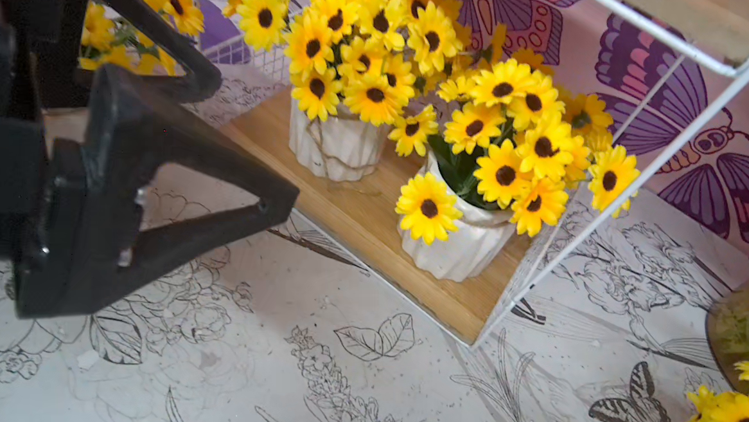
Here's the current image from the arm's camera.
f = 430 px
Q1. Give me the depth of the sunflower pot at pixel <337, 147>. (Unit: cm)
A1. approximately 36.5 centimeters

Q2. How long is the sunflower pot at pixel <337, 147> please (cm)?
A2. approximately 8.1 centimeters

